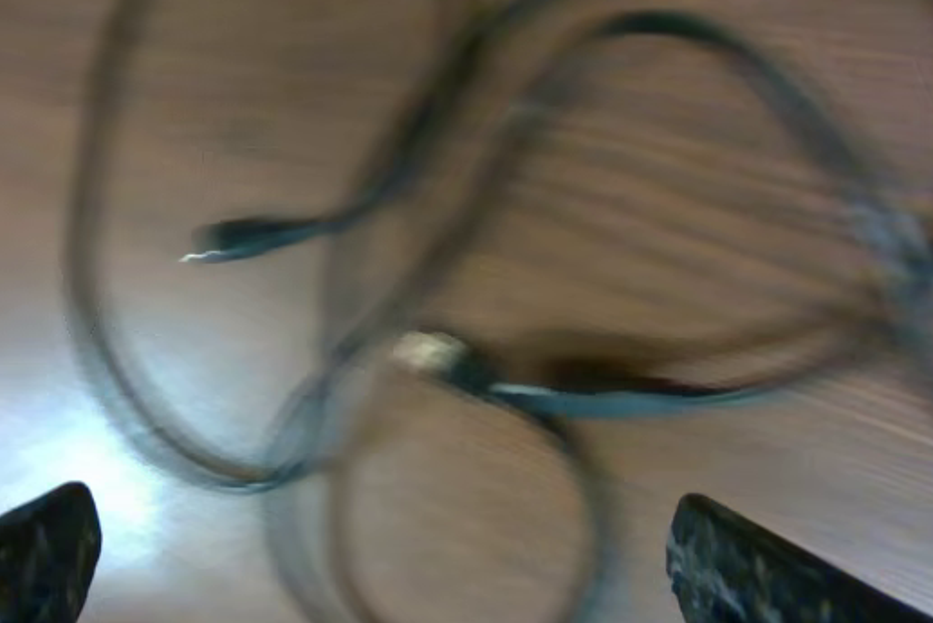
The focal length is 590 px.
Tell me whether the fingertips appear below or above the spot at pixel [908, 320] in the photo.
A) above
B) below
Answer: B
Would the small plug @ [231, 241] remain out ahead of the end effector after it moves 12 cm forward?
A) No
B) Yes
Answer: B
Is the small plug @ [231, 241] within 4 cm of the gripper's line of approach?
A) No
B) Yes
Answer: A
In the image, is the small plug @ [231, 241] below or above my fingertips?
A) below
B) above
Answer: B
